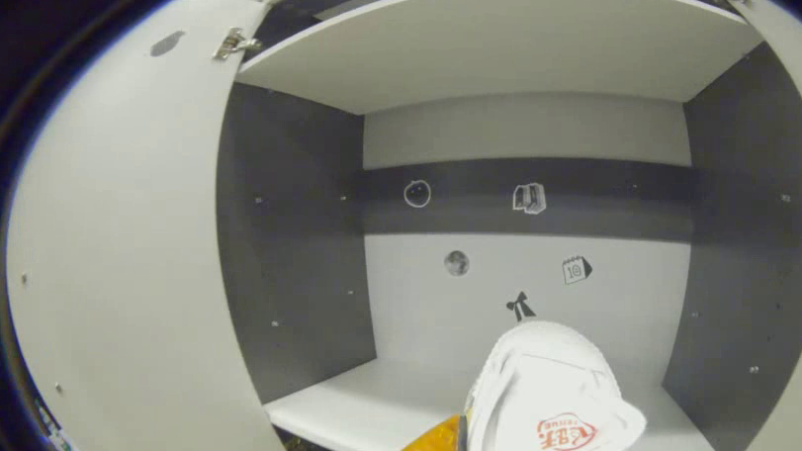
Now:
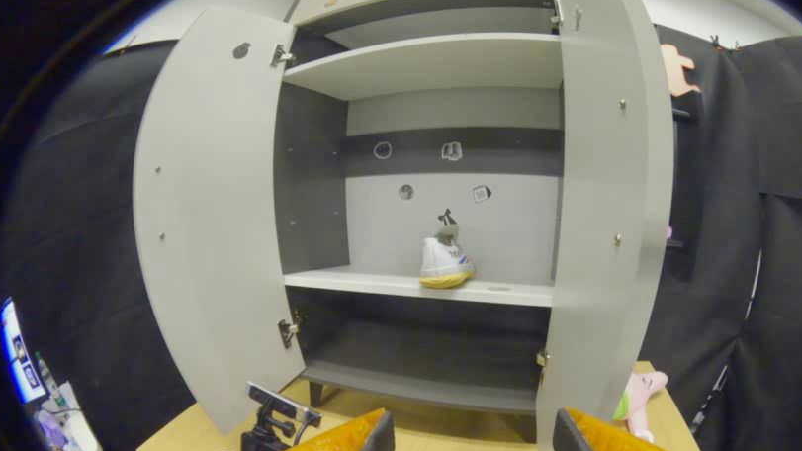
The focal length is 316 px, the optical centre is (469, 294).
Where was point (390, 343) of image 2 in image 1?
out of view
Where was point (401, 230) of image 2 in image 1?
[451, 323]
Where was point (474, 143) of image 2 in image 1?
[562, 186]
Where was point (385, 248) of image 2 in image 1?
[428, 348]
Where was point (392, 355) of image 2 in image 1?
out of view
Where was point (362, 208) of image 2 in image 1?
[390, 285]
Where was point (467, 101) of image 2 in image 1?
[549, 116]
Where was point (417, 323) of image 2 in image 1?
hidden
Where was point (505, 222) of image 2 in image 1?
[610, 313]
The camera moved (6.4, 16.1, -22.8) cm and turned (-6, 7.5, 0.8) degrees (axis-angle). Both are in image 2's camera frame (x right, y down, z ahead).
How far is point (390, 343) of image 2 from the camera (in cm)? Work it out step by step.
Same point in image 1: out of view, so can't triangulate
Depth ≈ 67.7 cm
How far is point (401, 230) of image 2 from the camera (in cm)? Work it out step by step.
Same point in image 1: (451, 323)
Lens distortion: too large to triangulate
Depth ≈ 70.9 cm
